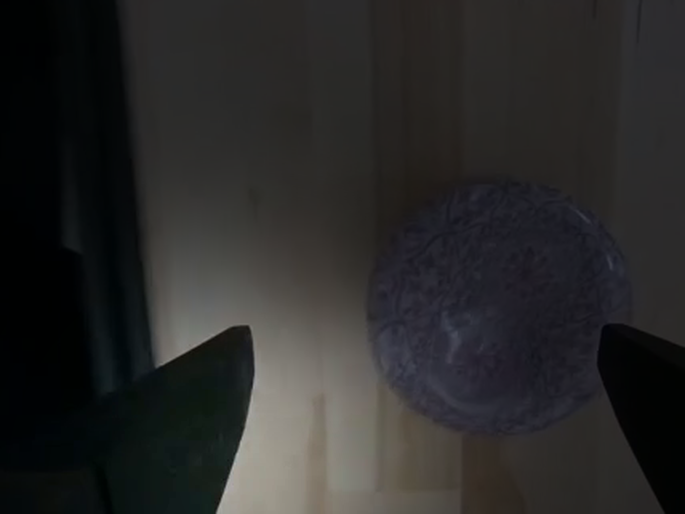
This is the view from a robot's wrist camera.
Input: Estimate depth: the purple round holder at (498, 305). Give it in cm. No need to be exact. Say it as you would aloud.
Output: Twelve centimetres
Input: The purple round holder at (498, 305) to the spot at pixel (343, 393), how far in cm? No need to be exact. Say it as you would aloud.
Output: Seven centimetres
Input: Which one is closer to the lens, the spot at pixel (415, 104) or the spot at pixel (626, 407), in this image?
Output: The spot at pixel (626, 407)
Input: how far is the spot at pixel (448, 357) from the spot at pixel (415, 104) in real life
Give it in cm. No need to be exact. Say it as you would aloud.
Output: Seven centimetres
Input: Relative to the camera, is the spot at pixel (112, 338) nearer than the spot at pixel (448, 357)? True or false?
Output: False
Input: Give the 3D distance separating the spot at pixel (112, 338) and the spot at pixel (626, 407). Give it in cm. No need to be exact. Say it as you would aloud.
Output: Fifteen centimetres
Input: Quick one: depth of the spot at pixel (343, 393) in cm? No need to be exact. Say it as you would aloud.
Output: Seventeen centimetres
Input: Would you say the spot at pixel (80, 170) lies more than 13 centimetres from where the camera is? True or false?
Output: True
